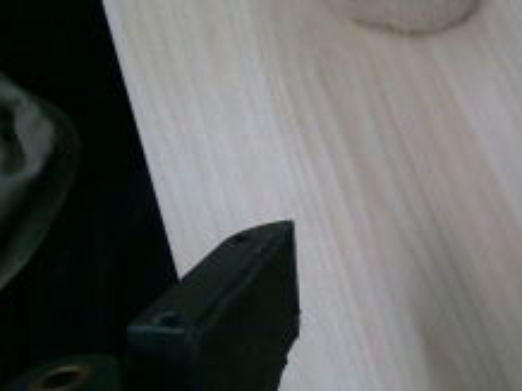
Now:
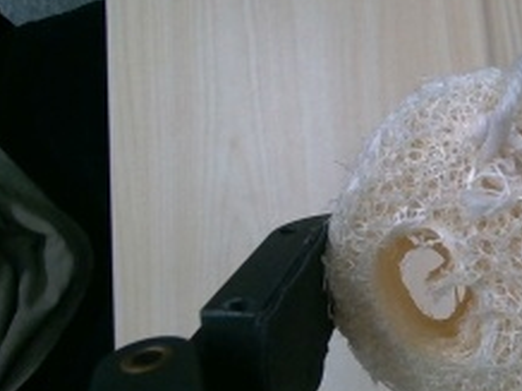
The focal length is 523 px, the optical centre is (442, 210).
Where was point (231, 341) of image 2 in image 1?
on the gripper
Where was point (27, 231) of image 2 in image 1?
out of view
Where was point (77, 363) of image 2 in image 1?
[83, 248]
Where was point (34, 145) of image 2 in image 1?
out of view
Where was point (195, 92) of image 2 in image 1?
out of view
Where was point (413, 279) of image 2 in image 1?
out of view
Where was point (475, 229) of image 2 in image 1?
out of view
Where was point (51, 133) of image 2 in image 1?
out of view
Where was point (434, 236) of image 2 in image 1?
out of view
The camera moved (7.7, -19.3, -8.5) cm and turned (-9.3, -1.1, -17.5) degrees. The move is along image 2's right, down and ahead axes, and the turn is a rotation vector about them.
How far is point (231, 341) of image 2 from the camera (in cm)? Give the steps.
In image 1: it moves with the camera, so can't triangulate
Depth by eye: about 6.6 cm
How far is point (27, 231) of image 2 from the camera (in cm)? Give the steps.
In image 1: out of view, so can't triangulate
Depth by eye: about 36.3 cm
